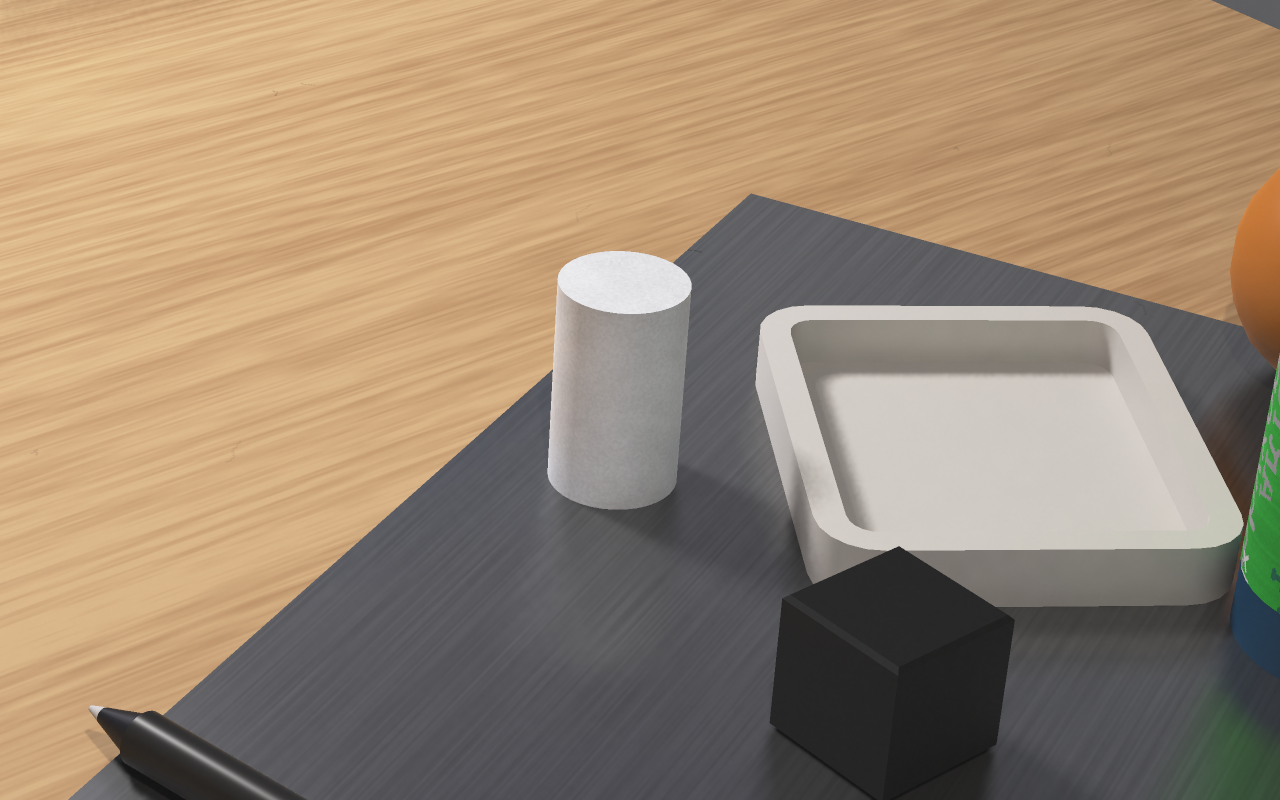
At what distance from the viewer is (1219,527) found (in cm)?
65.2

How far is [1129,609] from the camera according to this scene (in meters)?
0.649

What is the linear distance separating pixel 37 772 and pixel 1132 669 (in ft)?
0.744

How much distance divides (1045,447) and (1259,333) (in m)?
0.064

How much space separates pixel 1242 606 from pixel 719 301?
179mm

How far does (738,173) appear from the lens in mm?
833

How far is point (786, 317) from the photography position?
72.4cm

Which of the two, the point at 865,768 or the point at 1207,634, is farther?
the point at 1207,634

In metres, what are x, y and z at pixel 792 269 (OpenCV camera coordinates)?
(0.040, -0.034, 0.779)

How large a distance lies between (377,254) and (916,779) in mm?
253

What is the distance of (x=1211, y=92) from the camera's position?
0.902 m

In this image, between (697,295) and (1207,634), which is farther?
(697,295)

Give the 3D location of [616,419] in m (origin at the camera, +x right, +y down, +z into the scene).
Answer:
(-0.005, 0.004, 0.660)

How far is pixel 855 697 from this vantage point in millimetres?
579

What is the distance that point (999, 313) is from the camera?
733 millimetres

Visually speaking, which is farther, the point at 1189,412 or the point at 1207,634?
the point at 1189,412

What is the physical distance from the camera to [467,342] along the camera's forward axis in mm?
740
